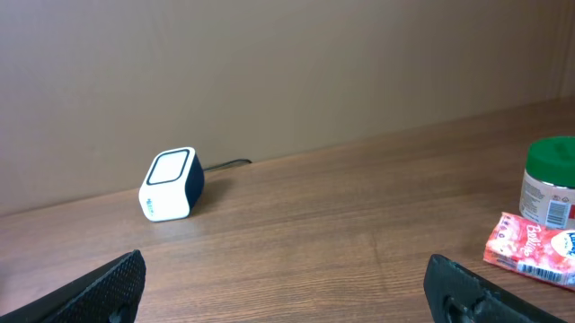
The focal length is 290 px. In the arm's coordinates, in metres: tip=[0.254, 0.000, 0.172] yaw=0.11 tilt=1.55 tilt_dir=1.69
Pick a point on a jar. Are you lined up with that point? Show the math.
Jar: at (548, 189)
Spot straight below the gripper: below the picture
Gap right in the picture ≈ 0.229 m
Gap up in the picture ≈ 0.171 m
Picture right, in the arm's axes = (cos(yaw), sin(yaw)) = (cos(0.11), sin(0.11)) = (0.994, 0.110)
Picture up, in the arm's axes = (-sin(yaw), cos(yaw)) = (-0.110, 0.994)
Move = gap right × picture right + gap up × picture up = 0.229 × (0.994, 0.110) + 0.171 × (-0.110, 0.994) = (0.209, 0.195) m
New position = tip + move = (0.254, 0.000) + (0.209, 0.195) = (0.463, 0.195) m
Length of the move = √(0.209² + 0.195²) = 0.286 m
Lined up (within 0.02 m)? 0.286 ≥ 0.02, so no
